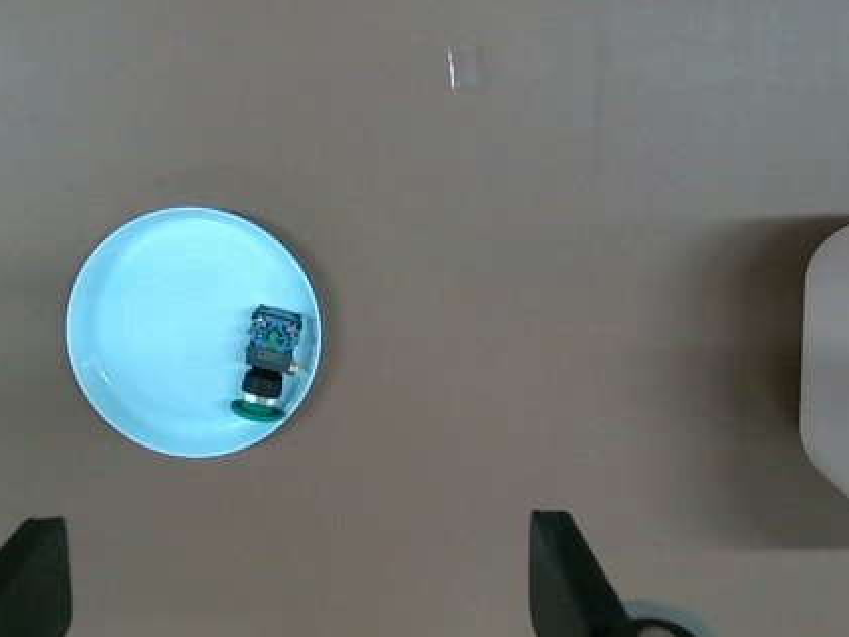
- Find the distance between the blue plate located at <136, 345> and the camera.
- 583 millimetres.
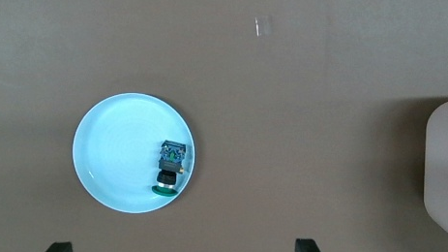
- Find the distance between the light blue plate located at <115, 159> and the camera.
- 585 millimetres.
